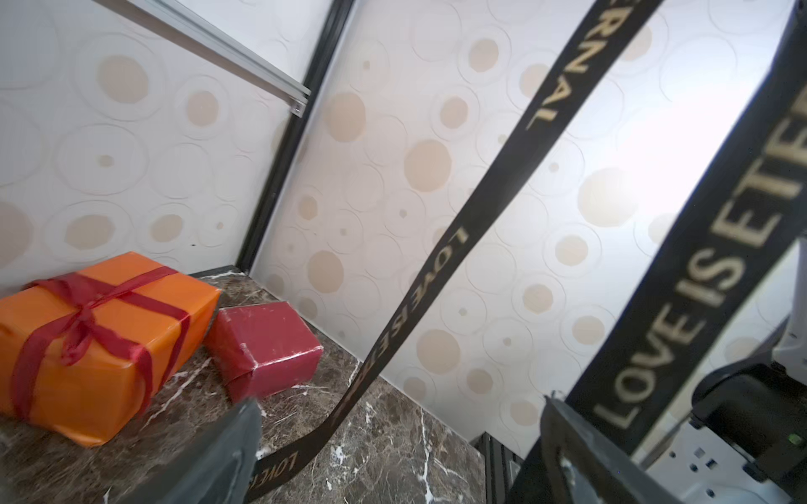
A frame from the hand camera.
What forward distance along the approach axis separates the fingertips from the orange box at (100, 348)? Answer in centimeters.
Approx. 15.3 cm.
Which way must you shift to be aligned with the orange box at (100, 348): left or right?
It's left for the orange box at (100, 348).
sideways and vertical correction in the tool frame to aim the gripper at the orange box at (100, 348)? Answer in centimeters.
Move 30.5 cm left and 12.4 cm down.
